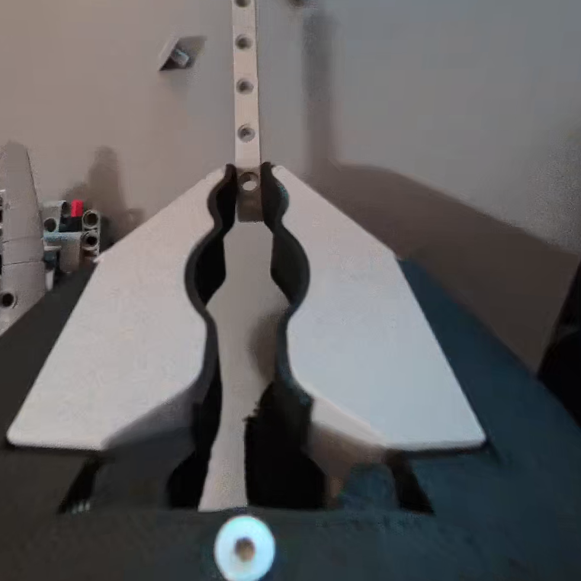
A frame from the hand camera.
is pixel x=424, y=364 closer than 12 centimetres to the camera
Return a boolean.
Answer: True
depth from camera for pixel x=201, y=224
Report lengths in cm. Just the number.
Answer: 10.3
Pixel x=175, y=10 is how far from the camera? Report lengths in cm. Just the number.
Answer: 19.8
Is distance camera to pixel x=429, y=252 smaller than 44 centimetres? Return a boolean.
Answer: True
